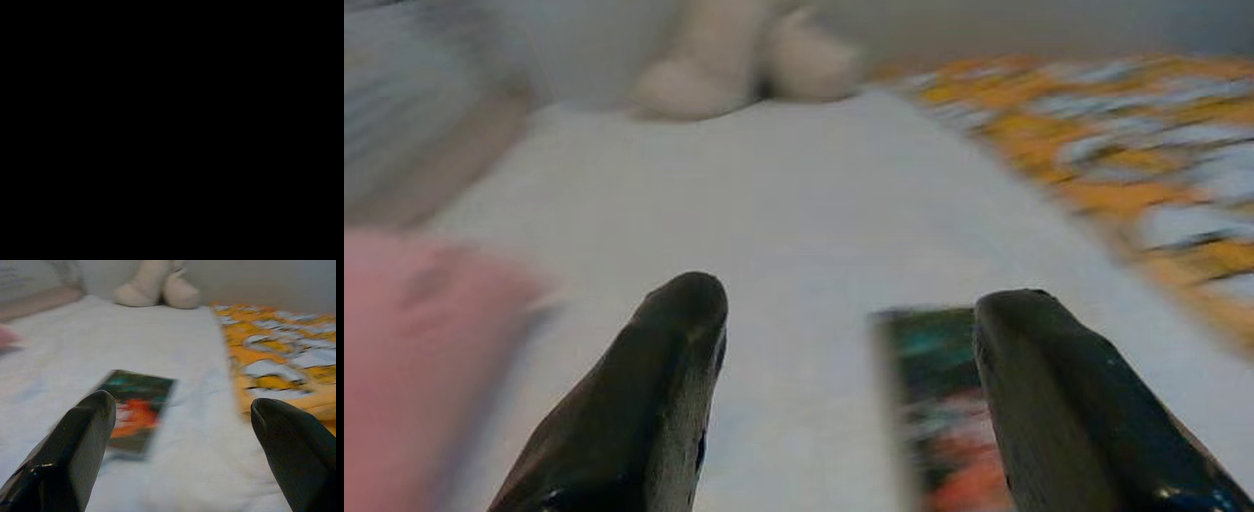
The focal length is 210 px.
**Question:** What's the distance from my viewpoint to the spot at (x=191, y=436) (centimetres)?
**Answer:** Maybe 33.5 cm.

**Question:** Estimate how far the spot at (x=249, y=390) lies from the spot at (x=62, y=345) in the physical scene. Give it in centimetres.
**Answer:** About 52.2 cm apart.

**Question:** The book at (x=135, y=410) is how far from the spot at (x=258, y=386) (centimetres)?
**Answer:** Around 26.4 cm.

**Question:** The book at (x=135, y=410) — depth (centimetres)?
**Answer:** It's roughly 36.5 cm from the lens.

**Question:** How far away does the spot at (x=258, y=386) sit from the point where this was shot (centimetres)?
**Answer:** It's roughly 45.0 cm from the lens.

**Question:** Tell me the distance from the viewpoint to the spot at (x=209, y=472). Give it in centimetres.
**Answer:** It's roughly 28.7 cm from the lens.

